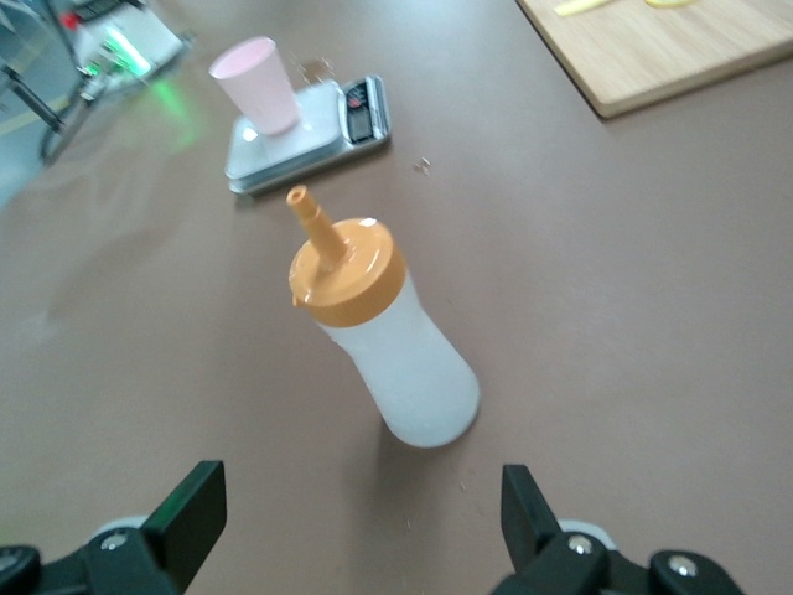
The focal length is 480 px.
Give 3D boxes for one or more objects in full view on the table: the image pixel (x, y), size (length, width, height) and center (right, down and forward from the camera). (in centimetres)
- white squeeze bottle: [351, 275], [5.3, 5.1, 18.6], [0.2, 2.7, 26.2] cm

